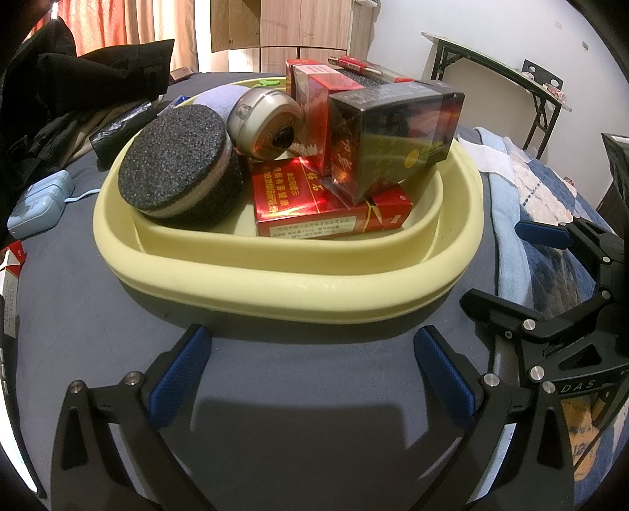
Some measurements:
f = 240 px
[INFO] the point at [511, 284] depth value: 99 mm
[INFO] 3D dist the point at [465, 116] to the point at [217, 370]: 2111 mm
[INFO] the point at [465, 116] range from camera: 1352 mm
